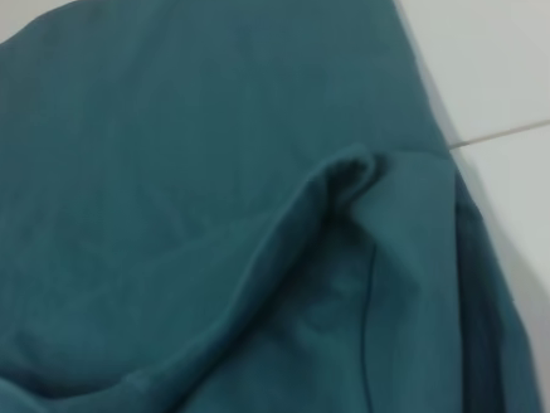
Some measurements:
If you stretched a string from the spot at pixel <432, 396> straight to the spot at pixel <467, 233>, how long would it be? 2.7 in.
If you stretched a string from the spot at pixel <27, 59> straight to the spot at pixel <380, 374>, how long would it be? 13.1 in.
If you stretched a string from the spot at pixel <495, 124> straight to the spot at pixel <120, 265>, how long would it be? 6.8 in.
Which sits further from the lens, the spot at pixel <380, 374> or the spot at pixel <146, 155>? The spot at pixel <146, 155>.
